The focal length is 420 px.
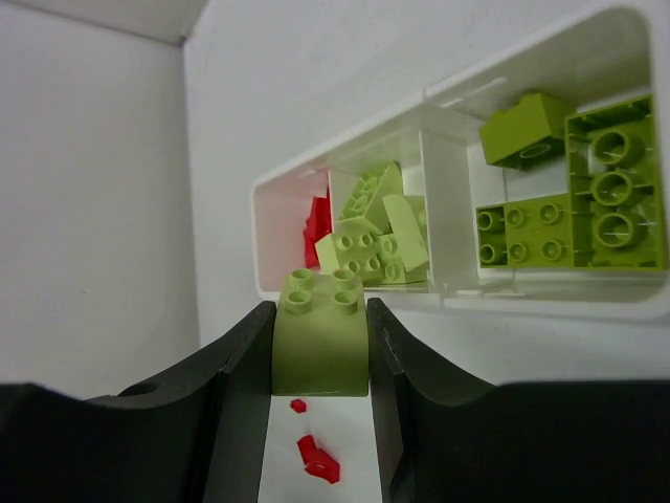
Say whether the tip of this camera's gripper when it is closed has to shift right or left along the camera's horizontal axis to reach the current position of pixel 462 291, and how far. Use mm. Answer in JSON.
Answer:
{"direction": "right", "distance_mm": 61}

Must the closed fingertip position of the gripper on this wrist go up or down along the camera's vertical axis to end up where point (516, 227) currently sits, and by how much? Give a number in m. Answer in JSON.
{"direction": "up", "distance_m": 0.031}

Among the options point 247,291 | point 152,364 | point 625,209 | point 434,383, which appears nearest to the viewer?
point 434,383

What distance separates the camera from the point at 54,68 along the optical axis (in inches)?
26.56

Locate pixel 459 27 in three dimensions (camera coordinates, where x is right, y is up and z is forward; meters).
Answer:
(0.071, 0.132, 0.239)

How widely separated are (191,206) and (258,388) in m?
0.67

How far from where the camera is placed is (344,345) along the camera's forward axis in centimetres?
13.1

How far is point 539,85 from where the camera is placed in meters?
0.17

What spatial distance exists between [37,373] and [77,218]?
0.25 metres

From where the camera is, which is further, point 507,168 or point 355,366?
point 507,168

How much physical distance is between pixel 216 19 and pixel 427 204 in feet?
1.73

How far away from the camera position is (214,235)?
623 mm

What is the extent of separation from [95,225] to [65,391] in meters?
0.27

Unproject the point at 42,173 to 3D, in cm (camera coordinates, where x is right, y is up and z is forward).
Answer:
(-47.2, 13.0, 65.5)

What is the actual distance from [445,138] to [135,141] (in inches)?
26.90

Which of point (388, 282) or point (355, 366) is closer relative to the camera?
point (355, 366)

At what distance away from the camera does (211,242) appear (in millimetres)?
630

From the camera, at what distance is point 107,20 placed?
69.8 cm

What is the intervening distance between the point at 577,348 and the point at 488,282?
0.05 metres

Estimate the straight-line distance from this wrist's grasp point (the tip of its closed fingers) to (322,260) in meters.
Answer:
0.11

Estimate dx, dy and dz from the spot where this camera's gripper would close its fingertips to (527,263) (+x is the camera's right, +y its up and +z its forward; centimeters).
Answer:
(9.2, 1.5, 3.8)

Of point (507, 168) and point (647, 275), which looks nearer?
point (647, 275)

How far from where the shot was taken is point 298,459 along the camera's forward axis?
1.403 feet

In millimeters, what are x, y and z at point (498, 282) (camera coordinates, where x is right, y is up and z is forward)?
(87, -15, 223)

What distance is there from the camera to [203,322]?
2.242 ft

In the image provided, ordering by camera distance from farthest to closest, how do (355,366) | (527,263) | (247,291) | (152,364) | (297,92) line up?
(152,364) > (247,291) > (297,92) > (527,263) > (355,366)

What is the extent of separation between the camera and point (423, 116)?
0.653 feet
